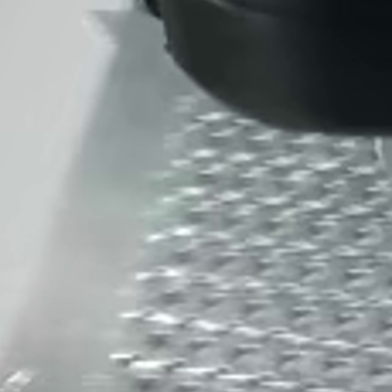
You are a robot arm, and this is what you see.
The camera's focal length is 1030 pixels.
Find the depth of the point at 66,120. 53.8 cm.
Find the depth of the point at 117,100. 52.4 cm.
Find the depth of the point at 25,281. 49.4 cm.
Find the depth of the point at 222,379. 43.3 cm.
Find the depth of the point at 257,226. 46.1 cm.
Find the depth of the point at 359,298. 42.8 cm.
